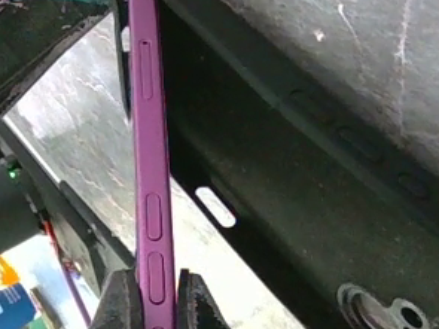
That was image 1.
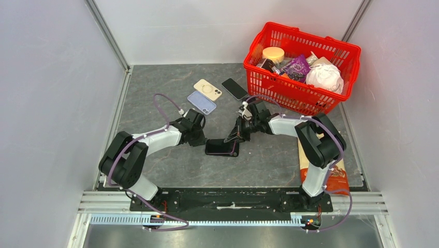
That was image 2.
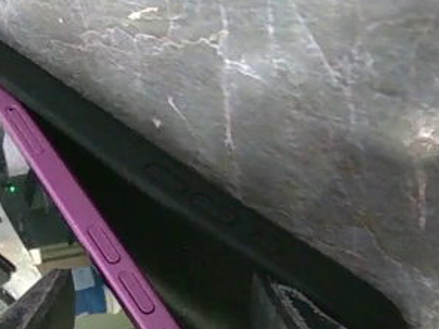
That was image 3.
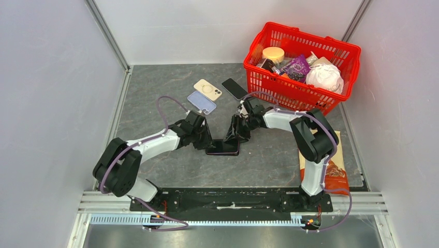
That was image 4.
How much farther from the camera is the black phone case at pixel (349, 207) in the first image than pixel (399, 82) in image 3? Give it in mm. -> 57 mm.
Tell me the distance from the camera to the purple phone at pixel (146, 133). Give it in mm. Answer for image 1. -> 149 mm.
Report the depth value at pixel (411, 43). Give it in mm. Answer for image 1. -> 126 mm.
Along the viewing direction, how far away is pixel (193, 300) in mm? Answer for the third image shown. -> 159 mm.
